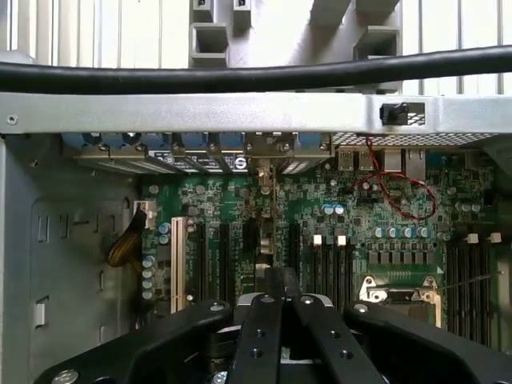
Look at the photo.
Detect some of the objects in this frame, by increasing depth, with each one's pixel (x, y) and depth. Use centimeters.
- brown cable bundle: [126, 250]; 21.6 cm
- red wire: [378, 174]; 27.5 cm
- black RAM slot: [202, 243]; 27.7 cm
- black RAM slot: [326, 251]; 27.8 cm
- black RAM slot: [338, 254]; 27.8 cm
- black RAM slot: [226, 280]; 27.9 cm
- black RAM slot: [316, 250]; 27.9 cm
- black RAM slot: [331, 286]; 28.0 cm
- black RAM slot: [347, 278]; 28.0 cm
- black RAM slot: [294, 247]; 28.0 cm
- black RAM slot: [463, 269]; 28.2 cm
- black RAM slot: [474, 308]; 28.2 cm
- black RAM slot: [486, 314]; 28.2 cm
- black RAM slot: [453, 315]; 28.2 cm
- black RAM slot: [458, 306]; 28.2 cm
- black RAM slot: [482, 299]; 28.2 cm
- green computer motherboard: [213, 236]; 28.3 cm

